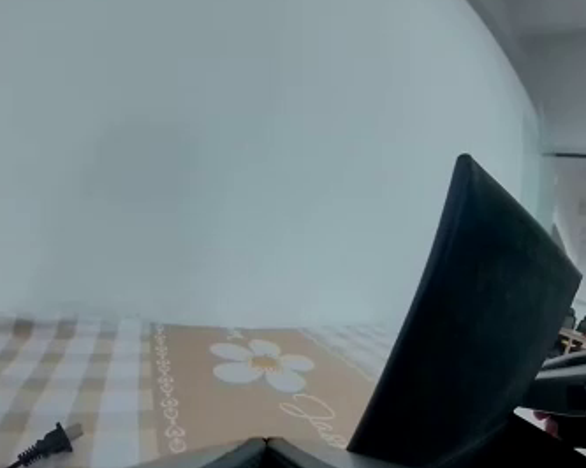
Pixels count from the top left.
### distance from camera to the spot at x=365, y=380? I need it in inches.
Maybe 14.8 in.

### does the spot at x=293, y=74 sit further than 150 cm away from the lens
no

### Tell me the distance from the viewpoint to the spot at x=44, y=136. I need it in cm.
Close to 35.3 cm.

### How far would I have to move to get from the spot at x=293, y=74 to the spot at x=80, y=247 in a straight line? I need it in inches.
They're about 22.4 in apart.

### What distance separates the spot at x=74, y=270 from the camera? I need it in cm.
About 37.8 cm from the camera.

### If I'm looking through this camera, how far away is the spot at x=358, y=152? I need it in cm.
The camera is 70.6 cm from the spot at x=358, y=152.

